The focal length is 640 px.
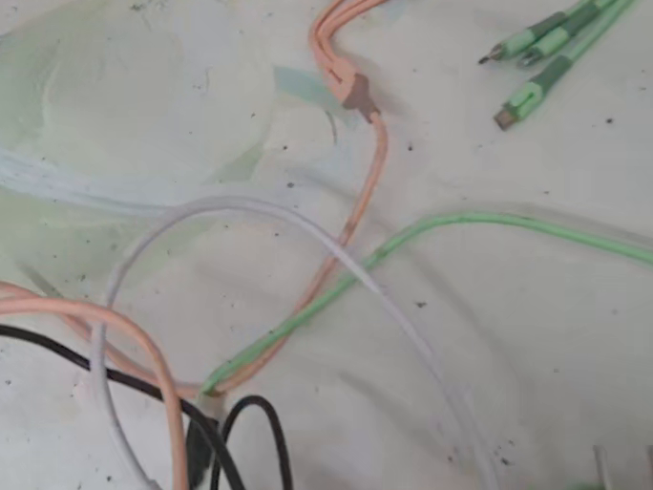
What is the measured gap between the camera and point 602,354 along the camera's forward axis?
23.3 cm

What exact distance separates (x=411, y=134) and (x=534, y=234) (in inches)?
2.43

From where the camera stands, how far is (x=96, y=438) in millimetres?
234

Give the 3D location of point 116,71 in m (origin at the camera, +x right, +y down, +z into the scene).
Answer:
(-0.113, -0.087, 0.326)

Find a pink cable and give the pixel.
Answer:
(379, 163)

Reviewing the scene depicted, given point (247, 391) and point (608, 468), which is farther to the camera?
point (247, 391)

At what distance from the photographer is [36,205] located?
290 millimetres

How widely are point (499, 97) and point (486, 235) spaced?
62mm

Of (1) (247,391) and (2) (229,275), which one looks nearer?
(1) (247,391)

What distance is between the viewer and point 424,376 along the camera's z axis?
9.24 inches

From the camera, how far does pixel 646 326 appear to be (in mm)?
236

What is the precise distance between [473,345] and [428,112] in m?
0.098

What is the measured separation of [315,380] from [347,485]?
0.034m

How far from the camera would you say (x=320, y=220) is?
0.268m

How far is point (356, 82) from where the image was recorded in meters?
0.268

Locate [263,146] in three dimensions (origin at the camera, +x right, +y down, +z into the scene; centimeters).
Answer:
(-3.1, -4.1, 28.9)

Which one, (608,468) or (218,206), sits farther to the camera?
(218,206)

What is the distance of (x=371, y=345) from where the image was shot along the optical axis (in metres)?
0.241
